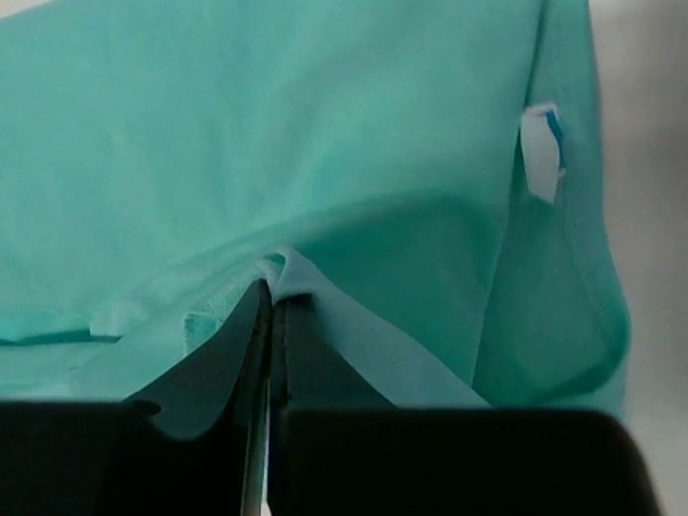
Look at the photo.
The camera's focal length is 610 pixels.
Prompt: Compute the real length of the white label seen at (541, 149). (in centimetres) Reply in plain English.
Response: Approximately 3.3 centimeters.

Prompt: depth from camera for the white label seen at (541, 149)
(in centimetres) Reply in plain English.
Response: Close to 19.7 centimeters.

